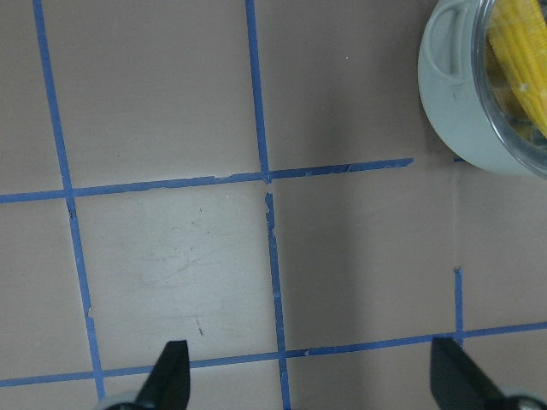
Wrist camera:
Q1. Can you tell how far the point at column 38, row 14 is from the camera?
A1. ~44.7 centimeters.

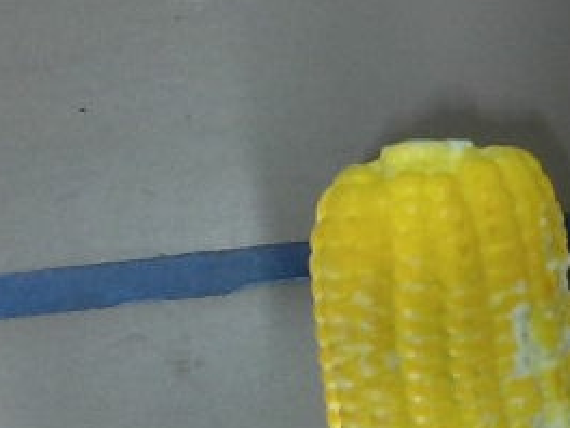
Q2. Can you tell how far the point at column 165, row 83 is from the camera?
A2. ~22.8 centimeters.

